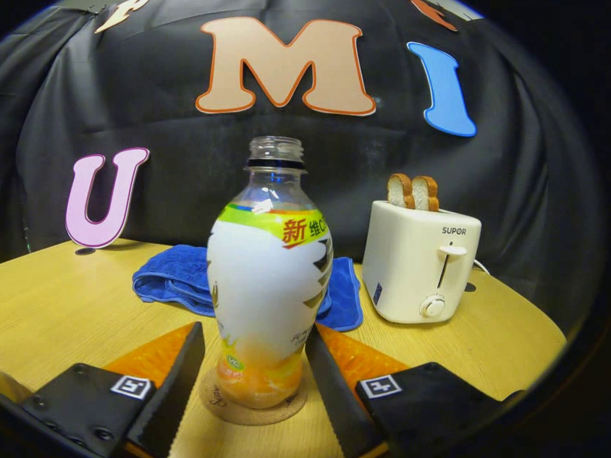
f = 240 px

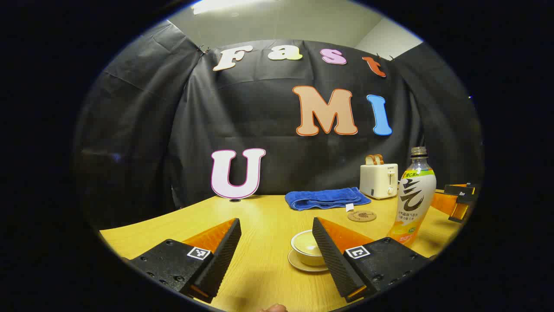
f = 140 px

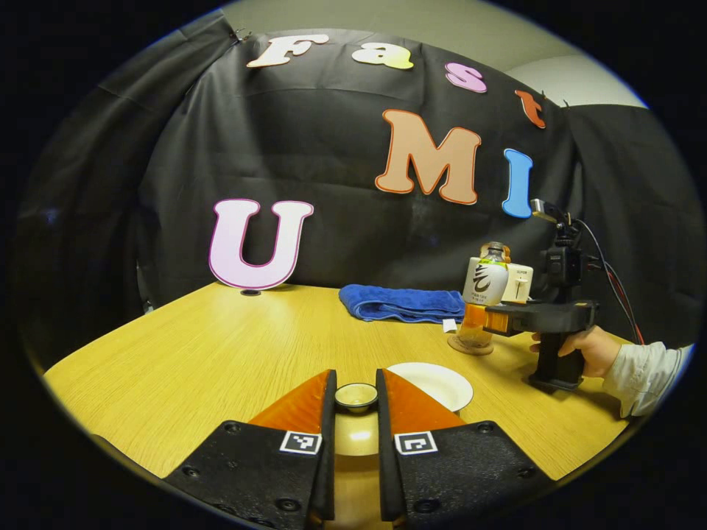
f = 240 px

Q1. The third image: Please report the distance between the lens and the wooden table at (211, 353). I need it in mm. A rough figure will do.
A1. 253

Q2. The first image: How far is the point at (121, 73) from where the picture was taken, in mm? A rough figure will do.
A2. 325

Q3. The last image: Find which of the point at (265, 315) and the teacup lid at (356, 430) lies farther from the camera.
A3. point at (265, 315)

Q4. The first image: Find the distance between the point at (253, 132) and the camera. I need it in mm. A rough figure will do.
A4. 391

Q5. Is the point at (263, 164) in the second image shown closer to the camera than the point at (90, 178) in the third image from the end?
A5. No.

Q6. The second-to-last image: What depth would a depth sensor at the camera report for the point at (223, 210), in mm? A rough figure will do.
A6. 450

